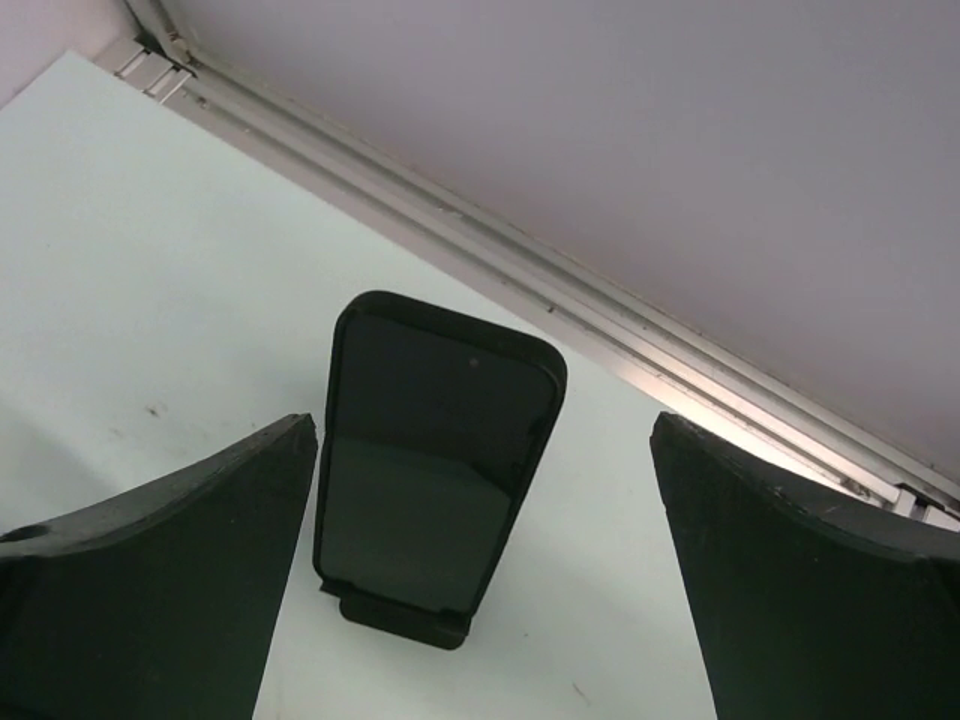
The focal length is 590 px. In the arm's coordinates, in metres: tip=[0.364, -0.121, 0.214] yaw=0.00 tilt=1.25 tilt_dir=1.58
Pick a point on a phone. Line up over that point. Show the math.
Phone: pixel (444, 398)
Spot straight below the gripper: (486, 470)
Error right in the picture ≈ -0.012 m
Error up in the picture ≈ 0.019 m
Picture right, in the arm's axes = (cos(yaw), sin(yaw)) = (cos(0.00), sin(0.00)) = (1.000, 0.000)
Picture up, in the arm's axes = (-sin(yaw), cos(yaw)) = (0.000, 1.000)
Move = error right × picture right + error up × picture up = -0.012 × (1.000, 0.000) + 0.019 × (0.000, 1.000) = (-0.012, 0.019) m
New position = tip + move = (0.364, -0.121) + (-0.012, 0.019) = (0.352, -0.102) m
Length of the move = √((-0.012)² + 0.019²) = 0.022 m
Lined up before the move (within 0.02 m)? 0.022 ≥ 0.02, so no
